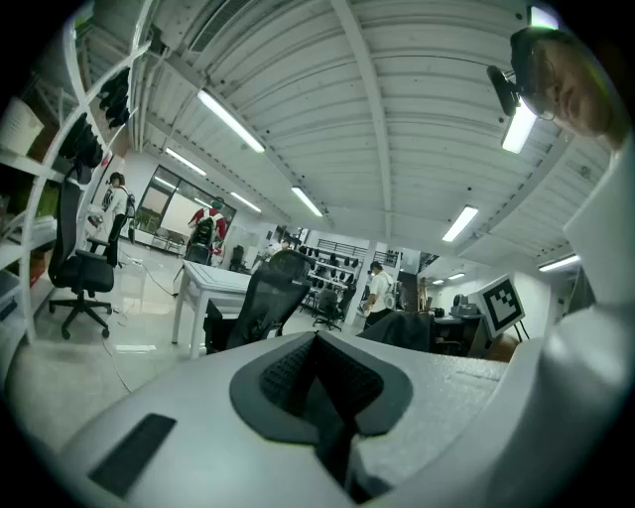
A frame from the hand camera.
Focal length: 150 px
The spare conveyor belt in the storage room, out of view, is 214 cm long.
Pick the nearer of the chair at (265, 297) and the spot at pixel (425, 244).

The chair at (265, 297)

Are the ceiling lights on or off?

The ceiling lights are on.

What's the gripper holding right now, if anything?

Nothing, it looks empty

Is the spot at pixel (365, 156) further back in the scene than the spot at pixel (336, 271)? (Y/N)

N

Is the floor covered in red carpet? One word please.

No

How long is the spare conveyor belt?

214 cm

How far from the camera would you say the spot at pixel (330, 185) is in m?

3.07 m

